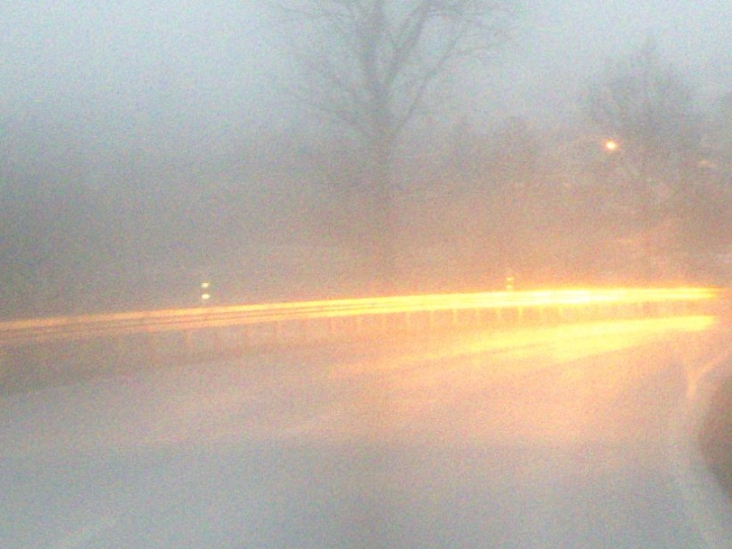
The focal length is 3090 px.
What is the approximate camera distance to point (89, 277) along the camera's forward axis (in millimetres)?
62382

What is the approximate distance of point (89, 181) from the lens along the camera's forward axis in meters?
62.1

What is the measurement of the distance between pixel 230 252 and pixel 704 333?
24.3 meters

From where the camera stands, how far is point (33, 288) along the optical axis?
203 feet

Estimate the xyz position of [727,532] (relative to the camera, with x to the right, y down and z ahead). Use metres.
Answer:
(2.11, 1.49, 18.02)

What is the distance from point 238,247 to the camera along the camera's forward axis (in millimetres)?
44353

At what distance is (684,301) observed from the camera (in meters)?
20.3

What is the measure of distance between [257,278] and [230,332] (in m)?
0.87

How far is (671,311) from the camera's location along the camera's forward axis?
67.7 ft

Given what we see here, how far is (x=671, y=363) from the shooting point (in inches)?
807

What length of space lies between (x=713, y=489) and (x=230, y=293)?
79.9 feet

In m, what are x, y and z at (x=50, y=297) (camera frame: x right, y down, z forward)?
(-6.35, 0.47, 62.01)

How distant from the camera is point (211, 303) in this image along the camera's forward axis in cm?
4428

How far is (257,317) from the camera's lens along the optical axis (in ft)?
146

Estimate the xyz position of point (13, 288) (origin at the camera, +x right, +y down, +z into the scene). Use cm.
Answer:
(-701, 28, 6151)

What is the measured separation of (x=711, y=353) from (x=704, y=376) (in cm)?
16
